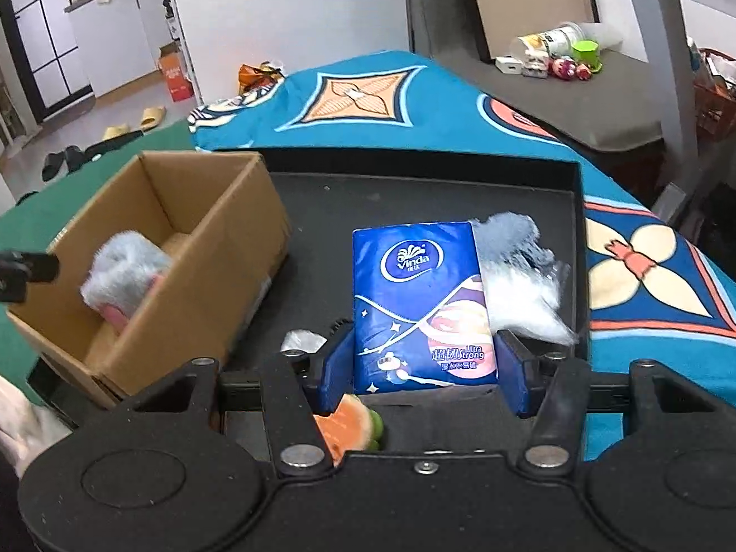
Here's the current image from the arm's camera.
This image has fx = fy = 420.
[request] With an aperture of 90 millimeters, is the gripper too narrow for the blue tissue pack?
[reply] no
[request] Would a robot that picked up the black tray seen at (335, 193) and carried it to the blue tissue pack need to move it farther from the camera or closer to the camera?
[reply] closer
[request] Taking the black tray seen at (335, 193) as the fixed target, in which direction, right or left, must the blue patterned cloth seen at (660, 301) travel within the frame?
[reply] left
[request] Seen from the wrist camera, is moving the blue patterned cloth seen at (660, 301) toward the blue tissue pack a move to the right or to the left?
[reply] left
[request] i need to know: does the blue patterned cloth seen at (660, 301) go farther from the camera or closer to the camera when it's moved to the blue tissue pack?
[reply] closer
